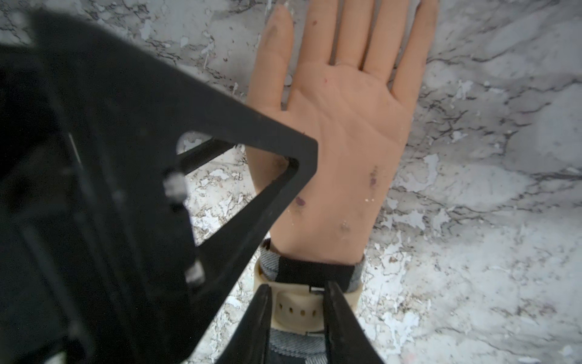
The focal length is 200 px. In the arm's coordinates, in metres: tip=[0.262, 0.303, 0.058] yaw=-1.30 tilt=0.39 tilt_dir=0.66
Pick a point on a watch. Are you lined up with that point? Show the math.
Watch: at (296, 310)
Going straight down, the gripper lands at: (304, 248)
Gap right in the picture ≈ 0.001 m
Gap up in the picture ≈ -0.003 m
Picture right, in the arm's axes = (cos(yaw), sin(yaw)) = (cos(-1.30), sin(-1.30)) = (0.267, -0.964)
Picture up, in the arm's axes = (-sin(yaw), cos(yaw)) = (0.964, 0.267)
Move = gap right × picture right + gap up × picture up = 0.001 × (0.267, -0.964) + (-0.003) × (0.964, 0.267) = (-0.003, -0.002) m
Target = tip + move = (0.262, 0.303) + (-0.003, -0.002) = (0.259, 0.301) m
Distance to move = √((-0.003)² + (-0.002)²) = 0.004 m
Lined up (within 0.02 m)? 0.004 < 0.02, so yes
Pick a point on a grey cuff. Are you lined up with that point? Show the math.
Grey cuff: at (297, 343)
Going straight down, the gripper lands at: (304, 248)
Gap right in the picture ≈ 0.002 m
Gap up in the picture ≈ -0.019 m
Picture right, in the arm's axes = (cos(yaw), sin(yaw)) = (cos(-1.30), sin(-1.30)) = (0.267, -0.964)
Picture up, in the arm's axes = (-sin(yaw), cos(yaw)) = (0.964, 0.267)
Move = gap right × picture right + gap up × picture up = 0.002 × (0.267, -0.964) + (-0.019) × (0.964, 0.267) = (-0.018, -0.007) m
Target = tip + move = (0.262, 0.303) + (-0.018, -0.007) = (0.244, 0.296) m
Distance to move = √((-0.018)² + (-0.007)²) = 0.019 m
Lined up (within 0.02 m)? 0.019 < 0.02, so yes
